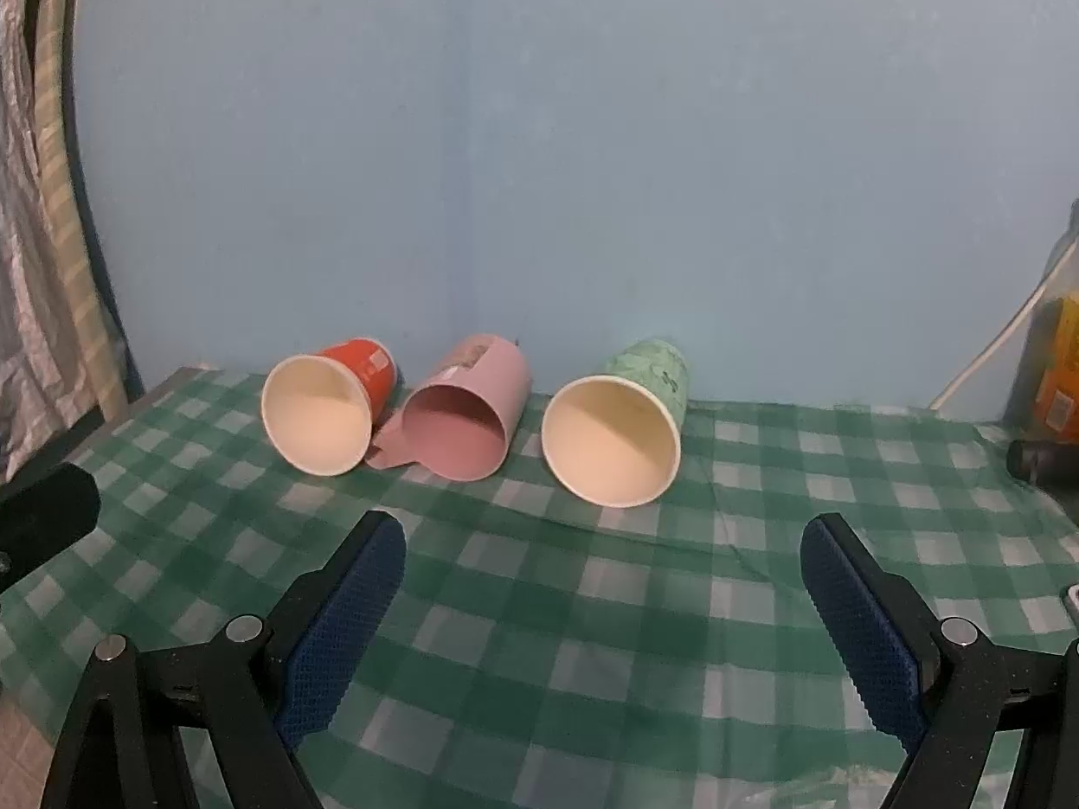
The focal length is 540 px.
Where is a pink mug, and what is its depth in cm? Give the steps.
Position in the image: (454, 426)
Opposite edges: (423, 466), (522, 353)
Apparent span = √((522 − 423)² + (466 − 353)²) = 150 px
Actual span ≈ 10.8 cm
Depth = focal length × actual span / apparent span = 540 × 10.8 / 150 = 38.9 cm
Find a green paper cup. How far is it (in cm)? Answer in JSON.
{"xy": [608, 433], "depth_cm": 37.1}
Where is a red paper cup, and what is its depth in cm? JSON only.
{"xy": [320, 402], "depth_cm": 35.7}
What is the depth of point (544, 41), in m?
0.33
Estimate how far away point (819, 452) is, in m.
0.39
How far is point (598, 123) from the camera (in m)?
0.36
